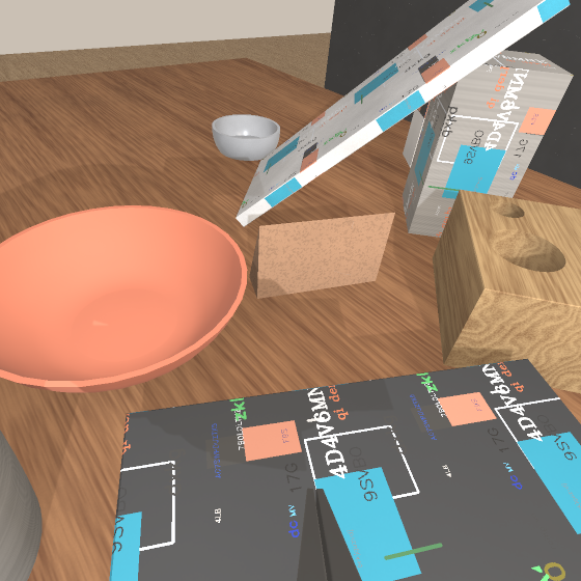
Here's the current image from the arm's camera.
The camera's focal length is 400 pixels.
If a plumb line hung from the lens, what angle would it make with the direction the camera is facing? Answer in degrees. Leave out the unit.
48
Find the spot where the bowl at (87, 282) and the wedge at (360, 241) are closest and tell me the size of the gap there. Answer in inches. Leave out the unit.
0.4
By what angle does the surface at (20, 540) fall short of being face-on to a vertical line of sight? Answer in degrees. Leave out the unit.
85
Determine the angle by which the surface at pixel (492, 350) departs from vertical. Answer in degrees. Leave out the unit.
0
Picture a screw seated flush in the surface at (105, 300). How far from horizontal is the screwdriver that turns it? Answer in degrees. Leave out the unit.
90
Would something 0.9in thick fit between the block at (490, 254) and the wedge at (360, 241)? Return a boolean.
True
